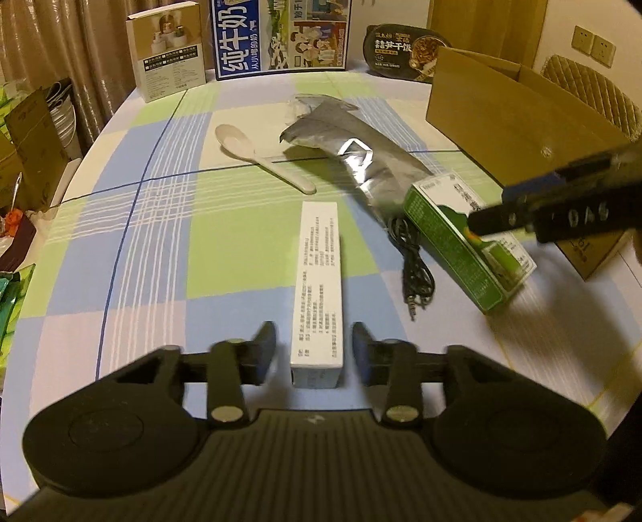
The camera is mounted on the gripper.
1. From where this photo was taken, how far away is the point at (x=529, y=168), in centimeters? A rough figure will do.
26
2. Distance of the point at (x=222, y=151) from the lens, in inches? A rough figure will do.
13
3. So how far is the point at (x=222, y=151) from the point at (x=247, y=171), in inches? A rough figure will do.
2
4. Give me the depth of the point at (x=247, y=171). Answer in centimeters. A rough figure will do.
31
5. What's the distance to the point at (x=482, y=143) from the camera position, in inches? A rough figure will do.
13
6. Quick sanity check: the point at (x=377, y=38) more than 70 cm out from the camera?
no
